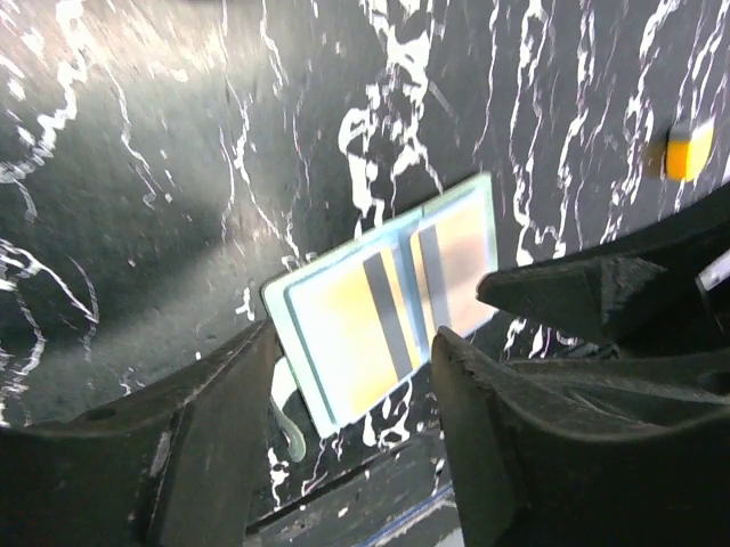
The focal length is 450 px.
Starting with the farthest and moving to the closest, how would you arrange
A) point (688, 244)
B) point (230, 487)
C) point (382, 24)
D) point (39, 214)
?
point (382, 24) > point (688, 244) > point (39, 214) > point (230, 487)

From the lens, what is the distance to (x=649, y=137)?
394 millimetres

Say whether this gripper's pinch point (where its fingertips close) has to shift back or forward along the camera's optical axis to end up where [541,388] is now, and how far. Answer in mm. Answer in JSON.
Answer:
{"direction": "back", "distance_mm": 57}

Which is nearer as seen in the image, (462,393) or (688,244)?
(462,393)

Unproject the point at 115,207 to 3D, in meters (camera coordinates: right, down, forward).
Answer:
(-0.091, -0.026, 0.167)

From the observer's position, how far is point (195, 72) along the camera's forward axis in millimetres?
170

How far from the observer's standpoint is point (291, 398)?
24.1cm

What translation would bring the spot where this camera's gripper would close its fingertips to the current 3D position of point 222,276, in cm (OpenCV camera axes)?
(-5.8, -1.9, 5.0)

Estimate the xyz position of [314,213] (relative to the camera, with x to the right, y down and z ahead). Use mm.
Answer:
(-21, -31, 218)

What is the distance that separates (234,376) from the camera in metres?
0.104

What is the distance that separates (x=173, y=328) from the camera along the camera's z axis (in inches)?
7.59

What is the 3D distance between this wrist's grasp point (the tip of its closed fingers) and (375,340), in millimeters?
104

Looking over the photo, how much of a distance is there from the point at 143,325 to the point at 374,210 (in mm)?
125

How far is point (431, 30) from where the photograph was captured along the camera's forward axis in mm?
227

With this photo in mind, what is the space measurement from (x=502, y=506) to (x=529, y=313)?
0.509 feet

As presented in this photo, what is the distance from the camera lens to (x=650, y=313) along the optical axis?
20.5 cm

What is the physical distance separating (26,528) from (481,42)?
278 mm

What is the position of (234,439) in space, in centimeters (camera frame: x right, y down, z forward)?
(-2.9, 3.8, 10.4)

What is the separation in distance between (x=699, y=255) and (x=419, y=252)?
0.417 feet

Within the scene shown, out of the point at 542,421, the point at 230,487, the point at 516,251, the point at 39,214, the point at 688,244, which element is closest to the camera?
the point at 542,421

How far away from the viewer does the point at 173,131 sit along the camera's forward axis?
17.1 cm

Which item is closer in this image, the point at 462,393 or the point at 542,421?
the point at 542,421

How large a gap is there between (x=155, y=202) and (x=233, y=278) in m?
0.047

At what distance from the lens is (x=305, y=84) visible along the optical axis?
197 millimetres

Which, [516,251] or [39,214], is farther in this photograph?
[516,251]

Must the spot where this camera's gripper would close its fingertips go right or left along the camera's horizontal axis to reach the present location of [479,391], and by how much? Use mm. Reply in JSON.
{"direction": "right", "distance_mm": 27}

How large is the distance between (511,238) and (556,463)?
276mm
